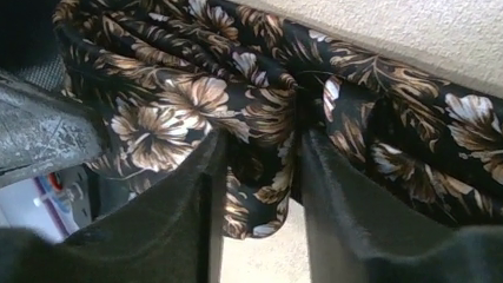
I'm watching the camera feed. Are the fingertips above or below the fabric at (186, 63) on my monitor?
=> Below
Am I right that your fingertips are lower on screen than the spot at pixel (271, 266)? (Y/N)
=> N
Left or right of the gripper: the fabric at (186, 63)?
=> Left
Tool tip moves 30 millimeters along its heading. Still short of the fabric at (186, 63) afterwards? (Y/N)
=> N
